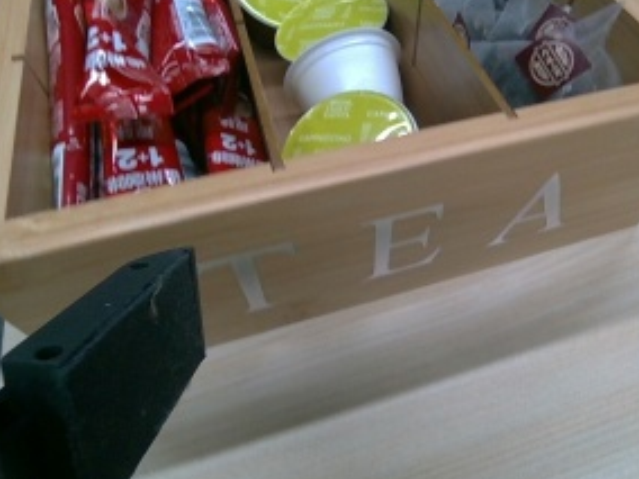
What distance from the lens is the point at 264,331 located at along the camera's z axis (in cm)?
18.5

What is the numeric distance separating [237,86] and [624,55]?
0.476 feet

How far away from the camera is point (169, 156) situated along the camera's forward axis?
0.538 feet

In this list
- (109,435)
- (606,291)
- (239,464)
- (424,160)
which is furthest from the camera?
(606,291)

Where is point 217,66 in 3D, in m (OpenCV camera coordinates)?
(-0.034, -0.059, 0.172)

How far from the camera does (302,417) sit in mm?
166

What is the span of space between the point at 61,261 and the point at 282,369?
8.0 centimetres

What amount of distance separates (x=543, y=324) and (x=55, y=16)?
0.692 ft

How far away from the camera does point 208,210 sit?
12.9 centimetres

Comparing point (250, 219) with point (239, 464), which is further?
point (239, 464)

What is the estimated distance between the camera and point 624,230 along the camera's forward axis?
0.197 meters

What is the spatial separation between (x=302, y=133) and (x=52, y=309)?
0.330 ft

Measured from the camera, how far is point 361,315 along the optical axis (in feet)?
0.608

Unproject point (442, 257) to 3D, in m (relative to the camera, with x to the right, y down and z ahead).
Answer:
(0.045, 0.007, 0.175)

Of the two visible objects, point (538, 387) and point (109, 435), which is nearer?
point (109, 435)

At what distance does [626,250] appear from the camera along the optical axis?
0.192 meters

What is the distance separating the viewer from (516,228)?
6.78 inches

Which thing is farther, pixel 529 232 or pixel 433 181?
pixel 529 232

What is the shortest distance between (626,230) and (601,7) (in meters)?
0.092

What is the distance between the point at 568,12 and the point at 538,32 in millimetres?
13

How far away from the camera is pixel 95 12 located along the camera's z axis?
0.524ft

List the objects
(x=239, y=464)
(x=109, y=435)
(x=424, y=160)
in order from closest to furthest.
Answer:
(x=109, y=435) < (x=424, y=160) < (x=239, y=464)

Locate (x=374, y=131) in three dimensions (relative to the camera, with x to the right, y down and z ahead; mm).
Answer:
(20, -39, 176)
